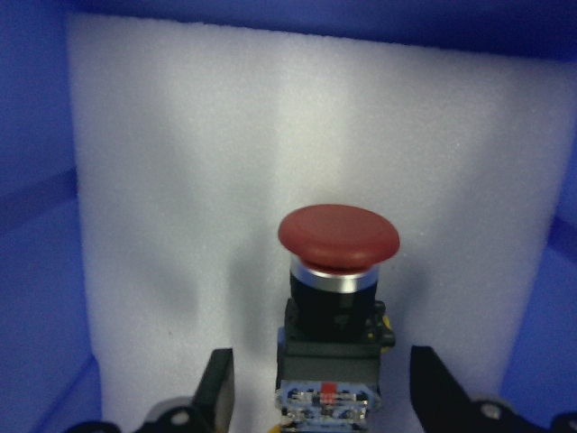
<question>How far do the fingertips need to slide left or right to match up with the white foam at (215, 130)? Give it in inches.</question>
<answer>The side offset from the fingertips to the white foam at (215, 130) works out to 1.5 inches to the left.</answer>
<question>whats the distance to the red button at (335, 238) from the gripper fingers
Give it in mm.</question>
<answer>The gap from the gripper tips to the red button at (335, 238) is around 60 millimetres.</answer>
